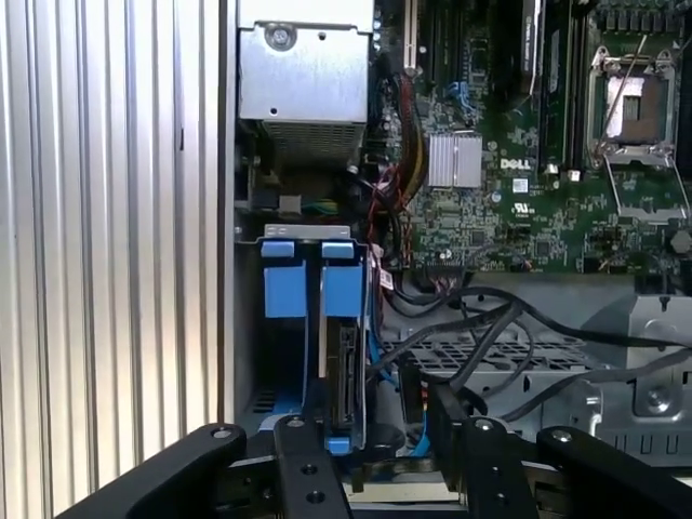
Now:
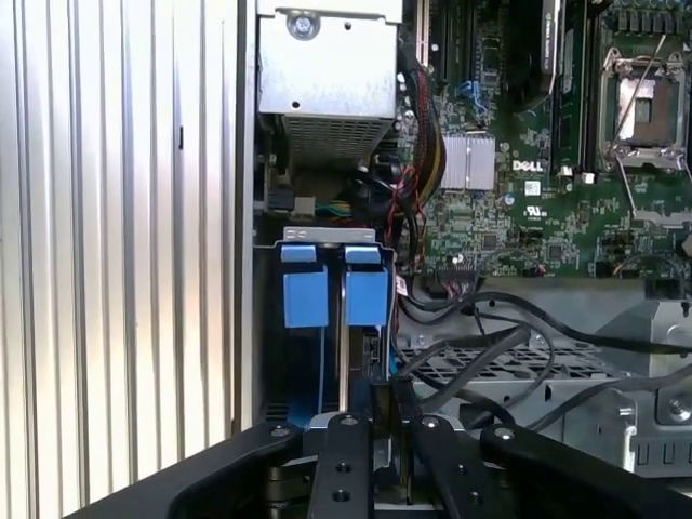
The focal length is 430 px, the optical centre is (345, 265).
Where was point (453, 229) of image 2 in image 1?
[441, 226]
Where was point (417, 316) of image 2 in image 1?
[405, 309]
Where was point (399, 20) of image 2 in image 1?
[371, 29]
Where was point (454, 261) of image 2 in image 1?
[442, 256]
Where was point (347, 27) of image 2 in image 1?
[321, 37]
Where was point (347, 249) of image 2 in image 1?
[324, 244]
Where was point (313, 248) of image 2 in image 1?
[291, 244]
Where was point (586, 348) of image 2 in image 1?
[574, 343]
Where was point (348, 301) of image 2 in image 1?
[325, 293]
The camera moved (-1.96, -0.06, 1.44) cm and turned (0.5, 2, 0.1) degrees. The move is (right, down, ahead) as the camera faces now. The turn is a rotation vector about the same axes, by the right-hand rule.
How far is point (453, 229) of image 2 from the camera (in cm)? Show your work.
In image 1: (441, 226)
Lens distortion: small
Without the rotation = (441, 226) rotated by (-0.5, -2, -0.1) degrees = (425, 230)
Shift in x = 425 - 453 = -28 px
Pixels from centre = 425 - 345 = 80 px
Depth = (focal length * move right - pixels from centre * move ahead) / shift = (430 * (-1.96) - 80 * 1.44) / (-28) = (-842.8 - 115.2) / (-28) = -958 / (-28) = 34.2 cm
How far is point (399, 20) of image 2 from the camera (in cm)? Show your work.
In image 1: (371, 29)
Lens distortion: small
Without the rotation = (371, 29) rotated by (-0.5, -2, -0.1) degrees = (355, 34)
Shift in x = 355 - 399 = -44 px
Pixels from centre = 355 - 345 = 10 px
Depth = (focal length * move right - pixels from centre * move ahead) / shift = (430 * (-1.96) - 10 * 1.44) / (-44) = (-842.8 - 14.4) / (-44) = -857.2 / (-44) = 19.5 cm
